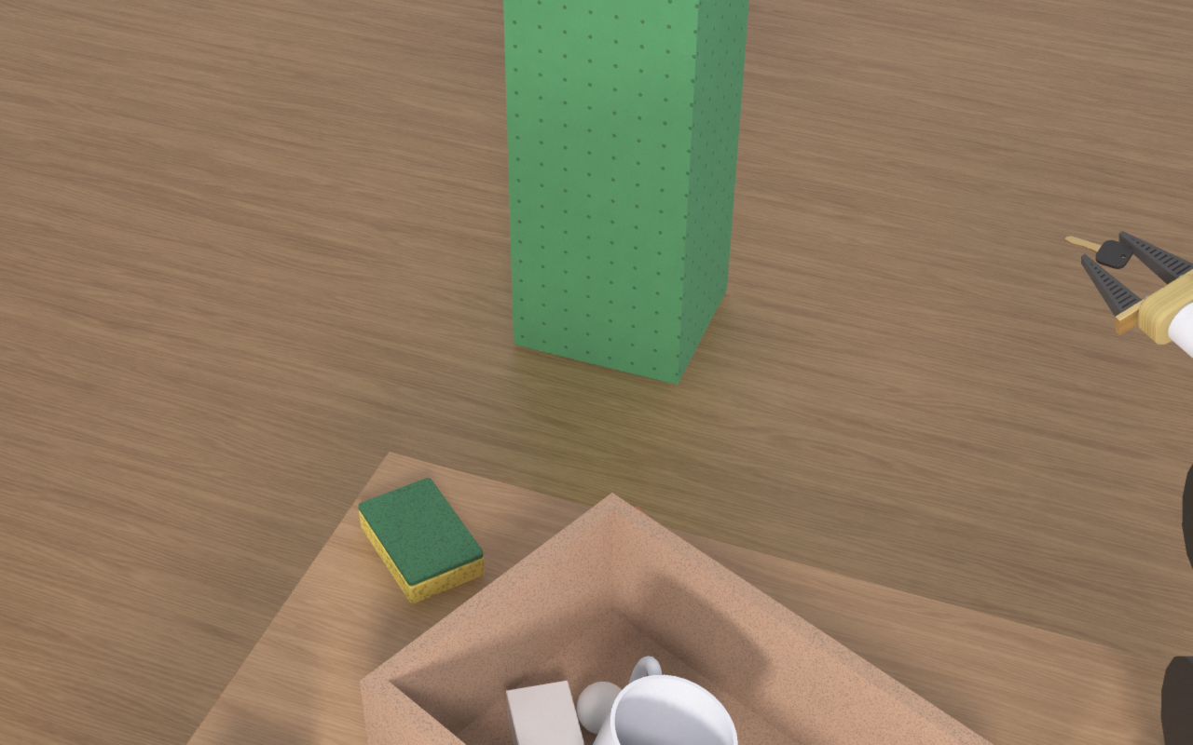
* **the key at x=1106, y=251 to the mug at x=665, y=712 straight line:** 0.6 meters.
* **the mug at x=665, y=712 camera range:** 1.2 meters.
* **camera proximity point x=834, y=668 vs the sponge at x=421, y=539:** Point x=834, y=668.
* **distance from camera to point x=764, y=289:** 2.9 meters.
